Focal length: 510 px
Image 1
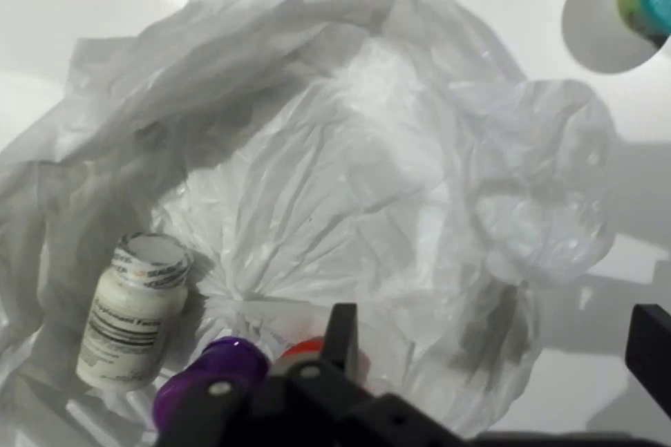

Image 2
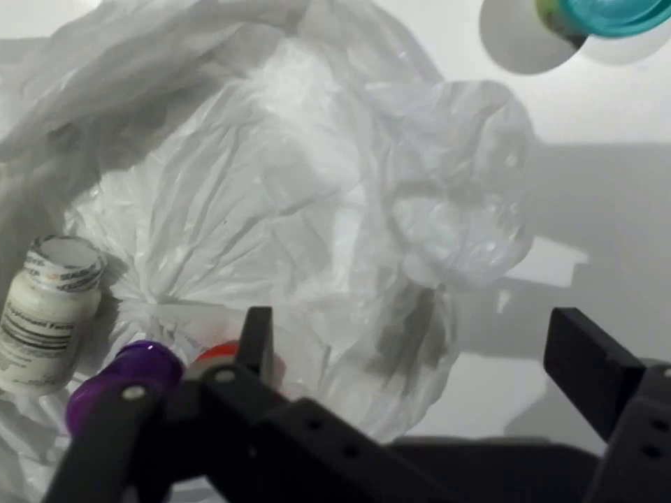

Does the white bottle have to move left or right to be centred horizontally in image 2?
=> right
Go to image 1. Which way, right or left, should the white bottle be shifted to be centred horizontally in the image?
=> right
